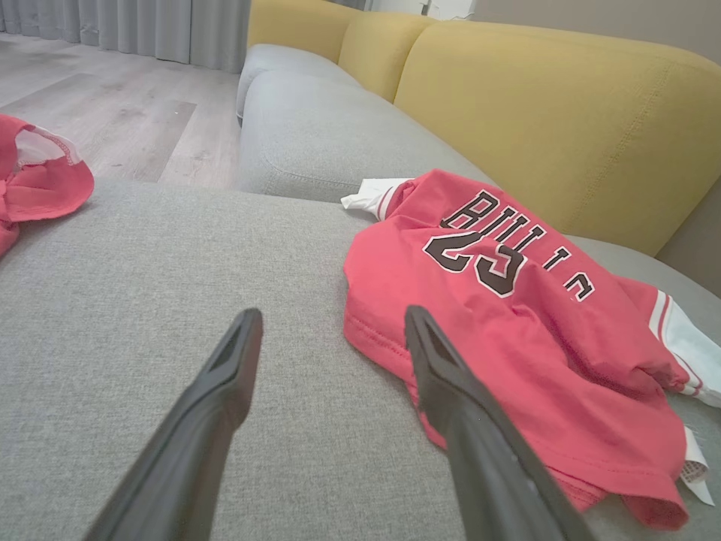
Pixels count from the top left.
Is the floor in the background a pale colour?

Yes, the floor in the background is pale.

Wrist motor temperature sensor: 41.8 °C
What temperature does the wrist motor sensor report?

The wrist motor sensor reports 41.8 °C.

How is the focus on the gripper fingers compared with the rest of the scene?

The fingers are slightly blurry.

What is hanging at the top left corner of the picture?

A grey curtain is hanging there.

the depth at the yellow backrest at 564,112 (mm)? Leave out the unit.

782

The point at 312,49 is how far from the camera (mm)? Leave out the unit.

2563

